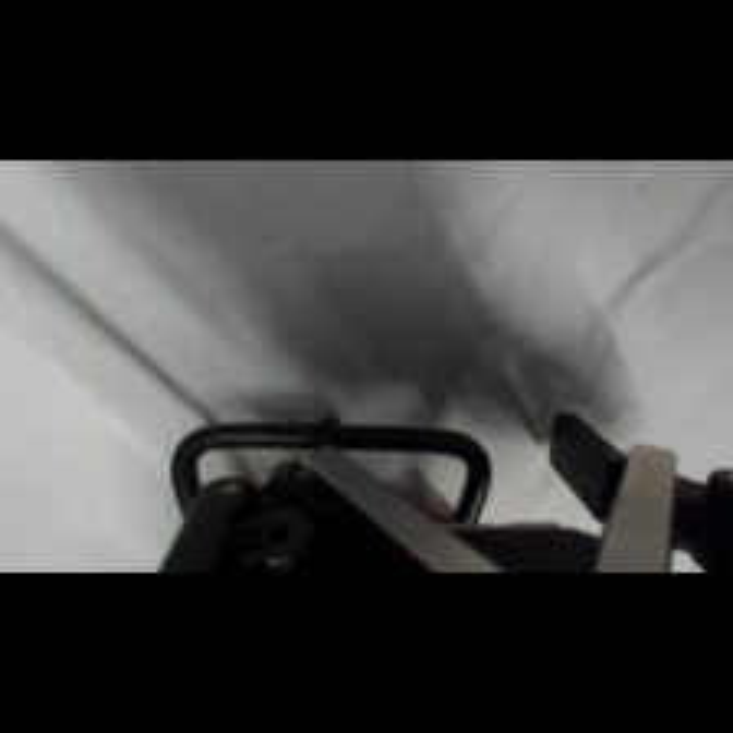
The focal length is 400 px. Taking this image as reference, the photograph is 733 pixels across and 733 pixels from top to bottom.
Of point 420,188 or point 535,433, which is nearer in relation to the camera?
point 420,188

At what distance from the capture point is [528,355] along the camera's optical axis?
0.476ft

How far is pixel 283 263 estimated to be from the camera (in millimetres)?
130

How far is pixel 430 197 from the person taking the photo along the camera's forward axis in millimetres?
122

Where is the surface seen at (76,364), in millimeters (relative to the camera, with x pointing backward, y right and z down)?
(-145, -107, -2)

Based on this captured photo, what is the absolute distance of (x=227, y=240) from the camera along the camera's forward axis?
12.7cm

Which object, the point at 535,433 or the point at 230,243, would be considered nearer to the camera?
the point at 230,243

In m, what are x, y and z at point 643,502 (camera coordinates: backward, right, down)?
(-0.087, 0.061, 0.029)

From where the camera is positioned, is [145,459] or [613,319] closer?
[613,319]

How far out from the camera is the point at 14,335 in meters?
0.140

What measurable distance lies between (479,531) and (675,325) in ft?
0.374

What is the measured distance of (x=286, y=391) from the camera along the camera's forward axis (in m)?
0.150

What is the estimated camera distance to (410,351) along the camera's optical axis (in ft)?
0.472

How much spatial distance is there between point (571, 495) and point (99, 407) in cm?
19.9

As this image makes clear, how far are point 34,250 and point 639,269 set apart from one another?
0.198 metres

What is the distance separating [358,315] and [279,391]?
0.042 meters

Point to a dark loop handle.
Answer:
[328, 443]

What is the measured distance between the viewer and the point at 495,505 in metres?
0.177
